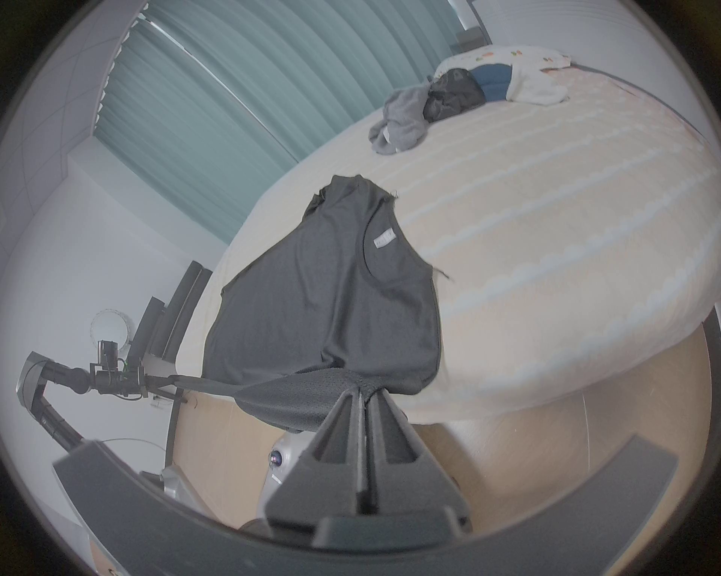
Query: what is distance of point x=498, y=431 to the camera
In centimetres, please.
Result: 34.9 centimetres
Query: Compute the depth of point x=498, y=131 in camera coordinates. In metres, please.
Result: 0.246 metres
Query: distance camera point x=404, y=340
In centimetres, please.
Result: 18.1 centimetres
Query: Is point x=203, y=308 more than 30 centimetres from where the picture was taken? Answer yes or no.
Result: yes
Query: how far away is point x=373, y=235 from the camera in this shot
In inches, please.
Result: 11.4 inches
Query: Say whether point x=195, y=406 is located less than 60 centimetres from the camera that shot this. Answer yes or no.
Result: no
